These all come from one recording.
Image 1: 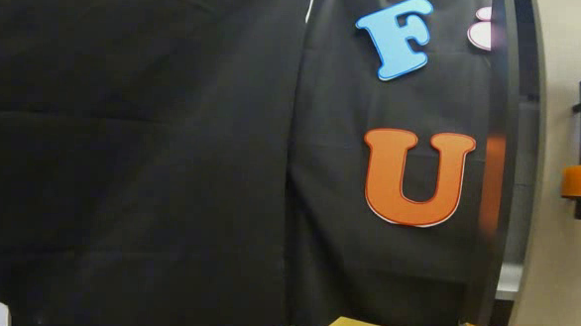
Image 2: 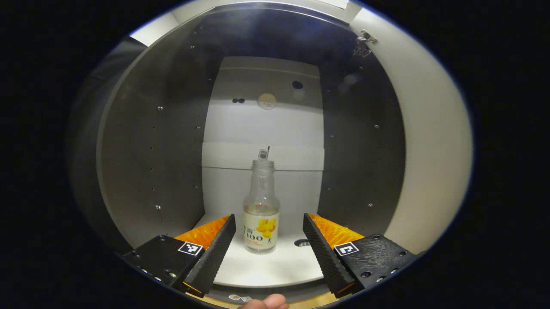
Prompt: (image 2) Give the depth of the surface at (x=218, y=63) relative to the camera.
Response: I'd estimate 31.3 centimeters.

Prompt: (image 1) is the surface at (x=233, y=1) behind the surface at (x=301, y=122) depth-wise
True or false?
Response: False.

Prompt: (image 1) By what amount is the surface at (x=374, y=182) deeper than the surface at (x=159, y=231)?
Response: Something like 14.2 centimeters.

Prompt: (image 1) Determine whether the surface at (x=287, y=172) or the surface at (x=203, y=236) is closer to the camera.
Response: the surface at (x=203, y=236)

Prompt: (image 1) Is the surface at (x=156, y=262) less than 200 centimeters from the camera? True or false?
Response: True.

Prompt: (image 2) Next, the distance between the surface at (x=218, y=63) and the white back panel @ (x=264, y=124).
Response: It's about 28.6 centimeters.

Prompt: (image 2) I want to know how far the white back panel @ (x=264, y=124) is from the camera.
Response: 36.5 centimeters.

